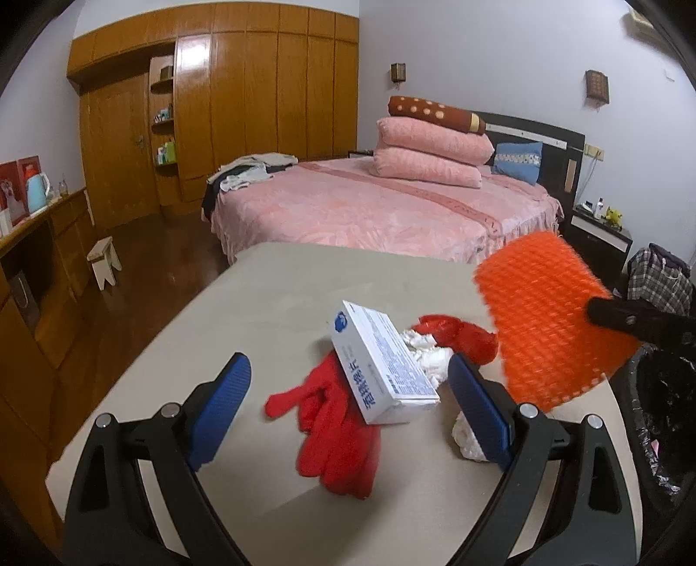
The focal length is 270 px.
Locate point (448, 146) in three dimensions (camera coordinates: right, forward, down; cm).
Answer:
(50.1, 116.8, -71.0)

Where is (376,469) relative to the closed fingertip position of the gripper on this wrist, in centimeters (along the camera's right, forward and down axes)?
(1.8, 2.5, 9.5)

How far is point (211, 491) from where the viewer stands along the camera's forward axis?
0.441 feet

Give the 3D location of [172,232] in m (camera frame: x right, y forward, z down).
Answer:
(-1.672, 2.073, -0.501)

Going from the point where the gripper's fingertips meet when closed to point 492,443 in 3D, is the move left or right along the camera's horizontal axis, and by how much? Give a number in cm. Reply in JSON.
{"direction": "right", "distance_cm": 4.4}

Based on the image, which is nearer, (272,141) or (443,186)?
(443,186)

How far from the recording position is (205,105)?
2.013m

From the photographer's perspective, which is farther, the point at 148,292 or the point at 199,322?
the point at 148,292

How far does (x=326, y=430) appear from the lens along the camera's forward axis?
0.178 m

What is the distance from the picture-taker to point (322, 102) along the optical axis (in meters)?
2.776

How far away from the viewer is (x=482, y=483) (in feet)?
0.473

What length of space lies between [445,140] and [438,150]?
0.223 feet

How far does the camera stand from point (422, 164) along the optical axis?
4.069ft

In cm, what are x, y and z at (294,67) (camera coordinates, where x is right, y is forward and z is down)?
(-66.2, 230.9, -257.0)

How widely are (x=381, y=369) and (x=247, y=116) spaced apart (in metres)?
3.145

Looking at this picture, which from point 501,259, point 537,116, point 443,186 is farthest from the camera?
point 537,116

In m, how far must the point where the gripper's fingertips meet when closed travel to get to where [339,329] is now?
0.090

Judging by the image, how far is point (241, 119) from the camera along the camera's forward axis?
2.344 metres

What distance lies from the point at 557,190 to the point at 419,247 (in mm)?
1746

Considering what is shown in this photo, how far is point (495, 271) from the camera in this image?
0.202 metres

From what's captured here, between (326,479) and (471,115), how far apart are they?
60.87 inches

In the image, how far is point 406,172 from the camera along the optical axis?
4.167 feet

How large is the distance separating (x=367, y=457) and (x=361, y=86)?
3879 millimetres

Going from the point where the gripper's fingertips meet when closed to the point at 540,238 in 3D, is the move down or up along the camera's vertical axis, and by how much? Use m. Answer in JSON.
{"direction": "up", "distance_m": 0.076}

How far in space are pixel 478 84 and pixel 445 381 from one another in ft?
8.667

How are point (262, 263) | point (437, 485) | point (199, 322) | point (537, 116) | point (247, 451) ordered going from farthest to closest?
point (537, 116) → point (262, 263) → point (199, 322) → point (247, 451) → point (437, 485)

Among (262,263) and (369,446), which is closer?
(369,446)
